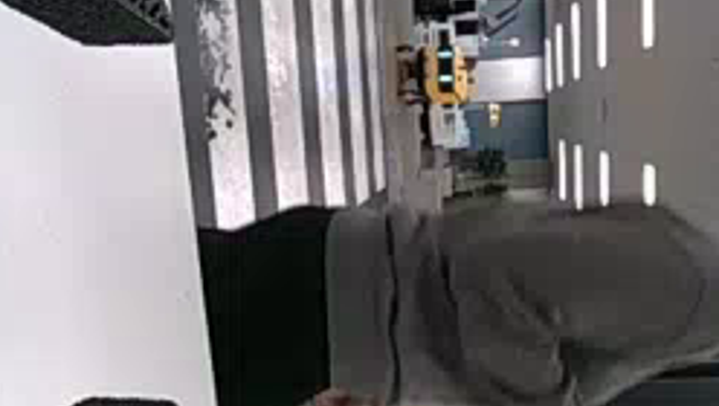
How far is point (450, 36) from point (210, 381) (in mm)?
8844

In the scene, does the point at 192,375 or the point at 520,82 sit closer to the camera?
the point at 192,375

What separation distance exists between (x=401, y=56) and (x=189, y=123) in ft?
16.52

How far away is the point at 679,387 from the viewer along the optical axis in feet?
4.82

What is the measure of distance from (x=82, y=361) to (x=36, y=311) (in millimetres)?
63

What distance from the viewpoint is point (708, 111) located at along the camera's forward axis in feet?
14.39

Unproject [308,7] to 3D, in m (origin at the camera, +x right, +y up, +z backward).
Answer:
(-0.304, 1.201, -3.928)

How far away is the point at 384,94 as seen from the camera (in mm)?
6368

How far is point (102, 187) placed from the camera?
1.686ft

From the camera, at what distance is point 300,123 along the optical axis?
3637 millimetres

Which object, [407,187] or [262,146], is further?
[407,187]

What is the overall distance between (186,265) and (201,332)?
76 millimetres

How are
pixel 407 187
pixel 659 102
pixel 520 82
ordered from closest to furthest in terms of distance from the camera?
pixel 659 102 → pixel 407 187 → pixel 520 82

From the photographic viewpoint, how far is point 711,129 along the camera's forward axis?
4.35 meters

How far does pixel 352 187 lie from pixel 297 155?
138.4 cm

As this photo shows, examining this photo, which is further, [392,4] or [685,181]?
[392,4]

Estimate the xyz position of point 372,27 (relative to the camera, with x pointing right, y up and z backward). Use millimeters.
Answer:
(133, 1645, -5958)

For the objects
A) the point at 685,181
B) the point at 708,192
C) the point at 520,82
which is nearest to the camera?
the point at 708,192

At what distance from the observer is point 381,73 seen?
20.642 ft

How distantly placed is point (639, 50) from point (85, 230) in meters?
6.79

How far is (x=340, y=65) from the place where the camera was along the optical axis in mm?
4656

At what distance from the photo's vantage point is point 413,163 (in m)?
7.90

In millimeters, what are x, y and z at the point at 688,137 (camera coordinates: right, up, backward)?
(2623, 521, -4832)
